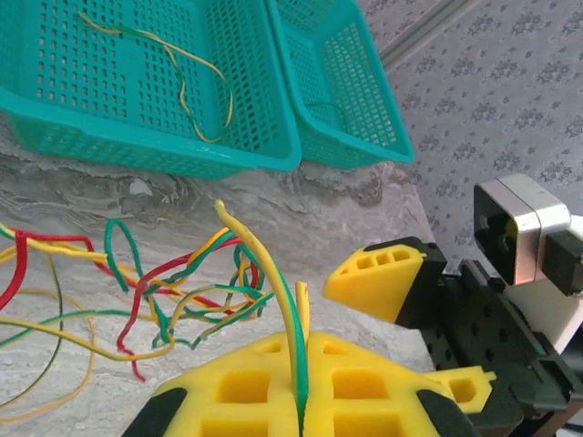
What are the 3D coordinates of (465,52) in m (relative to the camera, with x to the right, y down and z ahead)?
(0.368, -0.361, 0.765)

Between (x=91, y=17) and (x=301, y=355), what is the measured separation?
45.6 centimetres

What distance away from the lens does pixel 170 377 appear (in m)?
0.30

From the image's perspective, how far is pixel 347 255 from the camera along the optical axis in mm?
526

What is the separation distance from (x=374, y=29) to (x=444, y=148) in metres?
0.31

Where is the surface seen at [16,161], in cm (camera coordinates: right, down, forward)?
(-22.8, -4.7, 28.9)

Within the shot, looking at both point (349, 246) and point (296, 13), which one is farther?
point (296, 13)

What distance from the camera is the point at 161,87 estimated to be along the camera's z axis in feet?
1.34

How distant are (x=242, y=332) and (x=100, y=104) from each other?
27.0 centimetres

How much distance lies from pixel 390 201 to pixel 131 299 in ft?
1.61

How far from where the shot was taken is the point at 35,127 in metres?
0.25

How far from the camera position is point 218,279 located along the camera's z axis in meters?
0.37

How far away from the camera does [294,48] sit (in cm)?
63.6

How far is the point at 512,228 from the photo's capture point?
154 mm

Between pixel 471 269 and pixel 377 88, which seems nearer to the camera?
pixel 471 269

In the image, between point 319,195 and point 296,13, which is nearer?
point 319,195

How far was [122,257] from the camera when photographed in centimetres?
31.6

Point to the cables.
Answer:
(188,270)
